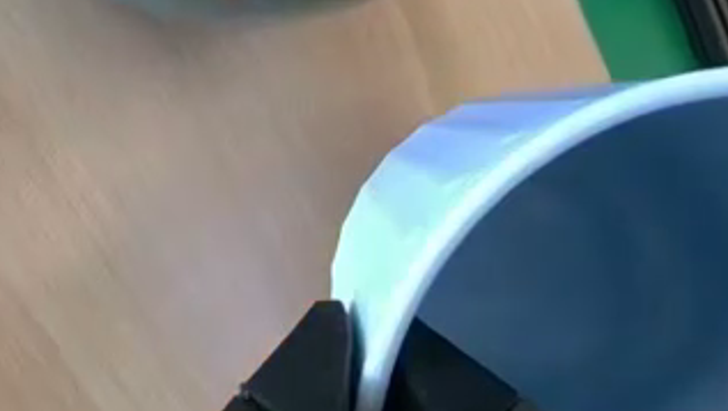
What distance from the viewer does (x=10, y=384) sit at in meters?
0.142

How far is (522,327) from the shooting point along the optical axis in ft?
0.491

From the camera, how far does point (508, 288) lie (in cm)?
14.8

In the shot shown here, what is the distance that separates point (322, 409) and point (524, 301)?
86 mm

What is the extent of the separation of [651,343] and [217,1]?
10.2 centimetres

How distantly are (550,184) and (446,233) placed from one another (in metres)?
0.068

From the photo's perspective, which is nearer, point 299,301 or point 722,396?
point 722,396

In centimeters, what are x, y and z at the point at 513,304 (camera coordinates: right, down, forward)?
(2.9, 1.9, 14.9)

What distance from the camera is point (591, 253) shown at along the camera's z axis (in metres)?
0.148

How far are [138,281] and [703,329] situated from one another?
111mm

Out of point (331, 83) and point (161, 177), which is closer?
point (161, 177)

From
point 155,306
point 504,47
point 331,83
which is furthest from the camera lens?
point 504,47

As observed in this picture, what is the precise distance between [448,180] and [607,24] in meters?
0.405

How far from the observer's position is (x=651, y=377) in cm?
14.6

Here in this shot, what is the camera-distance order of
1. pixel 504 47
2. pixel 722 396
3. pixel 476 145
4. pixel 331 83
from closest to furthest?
pixel 476 145, pixel 722 396, pixel 331 83, pixel 504 47

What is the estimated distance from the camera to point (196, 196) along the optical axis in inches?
6.47

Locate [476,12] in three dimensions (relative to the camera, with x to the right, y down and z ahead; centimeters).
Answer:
(3.0, -5.3, 21.0)

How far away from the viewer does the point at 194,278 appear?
164 mm

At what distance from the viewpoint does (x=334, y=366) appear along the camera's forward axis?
81mm

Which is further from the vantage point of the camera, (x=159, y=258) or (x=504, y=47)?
(x=504, y=47)

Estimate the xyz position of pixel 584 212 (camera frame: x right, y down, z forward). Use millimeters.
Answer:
(41, 1, 145)

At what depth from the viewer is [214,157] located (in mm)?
167

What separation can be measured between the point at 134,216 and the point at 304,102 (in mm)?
50
